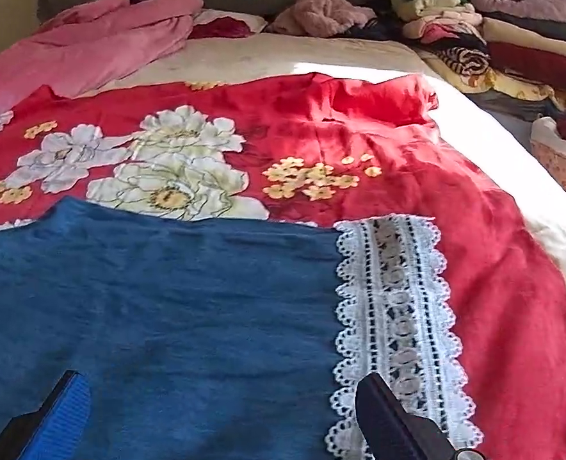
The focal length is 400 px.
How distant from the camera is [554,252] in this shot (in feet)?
0.955

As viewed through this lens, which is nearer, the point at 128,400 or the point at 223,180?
the point at 128,400

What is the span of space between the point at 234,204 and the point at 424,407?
23.2cm

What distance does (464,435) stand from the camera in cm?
13.7

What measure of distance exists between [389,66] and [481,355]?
102.1 cm

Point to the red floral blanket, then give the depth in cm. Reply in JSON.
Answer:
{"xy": [514, 263], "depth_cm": 26.5}

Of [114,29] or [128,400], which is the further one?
[114,29]

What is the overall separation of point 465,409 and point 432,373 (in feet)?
0.081

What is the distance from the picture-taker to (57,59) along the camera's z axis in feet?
2.455

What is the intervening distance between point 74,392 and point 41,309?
0.492 ft

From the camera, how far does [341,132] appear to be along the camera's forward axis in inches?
17.78

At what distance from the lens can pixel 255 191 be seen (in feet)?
1.177

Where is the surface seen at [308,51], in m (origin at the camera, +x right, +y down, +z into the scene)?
(0.099, -0.587, 1.203)

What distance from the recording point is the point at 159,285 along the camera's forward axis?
0.229 metres

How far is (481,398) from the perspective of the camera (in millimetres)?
170

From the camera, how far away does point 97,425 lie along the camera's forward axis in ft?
0.499

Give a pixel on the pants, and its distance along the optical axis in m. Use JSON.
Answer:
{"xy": [162, 353], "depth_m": 0.191}

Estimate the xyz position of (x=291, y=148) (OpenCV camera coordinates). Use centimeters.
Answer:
(1.1, -9.3, 44.8)

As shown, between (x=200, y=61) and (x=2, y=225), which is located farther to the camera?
(x=200, y=61)
